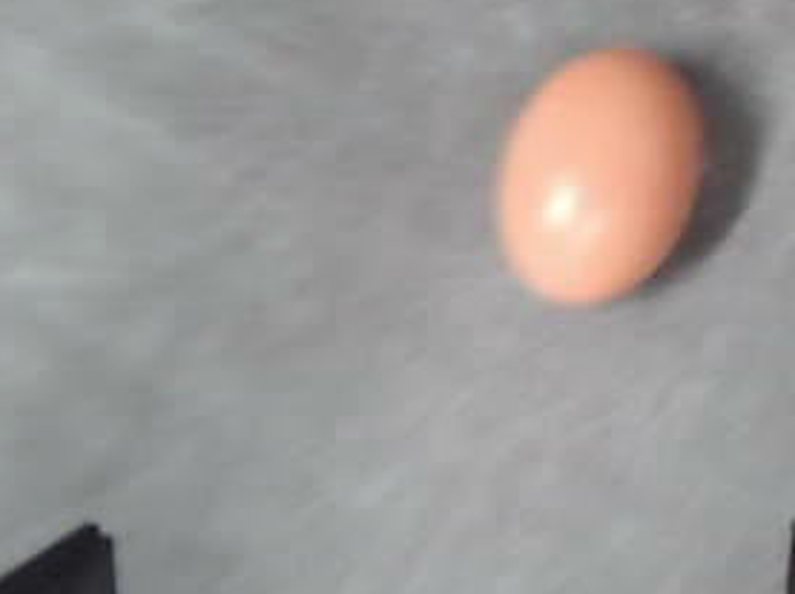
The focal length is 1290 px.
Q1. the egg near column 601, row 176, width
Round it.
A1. 4 cm

